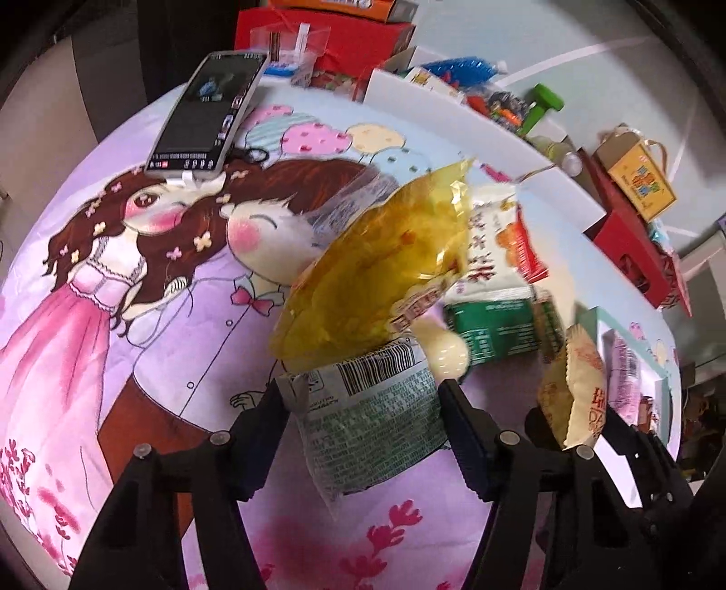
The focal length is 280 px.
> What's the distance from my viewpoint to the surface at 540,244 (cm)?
about 25 centimeters
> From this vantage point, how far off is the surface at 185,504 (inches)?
about 4 inches
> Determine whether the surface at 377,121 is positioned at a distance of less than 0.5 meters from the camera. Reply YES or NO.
YES
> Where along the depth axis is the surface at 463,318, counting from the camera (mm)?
about 169 millimeters
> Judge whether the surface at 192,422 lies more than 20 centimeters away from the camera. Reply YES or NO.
NO
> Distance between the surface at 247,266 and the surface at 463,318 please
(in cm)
about 14 centimeters
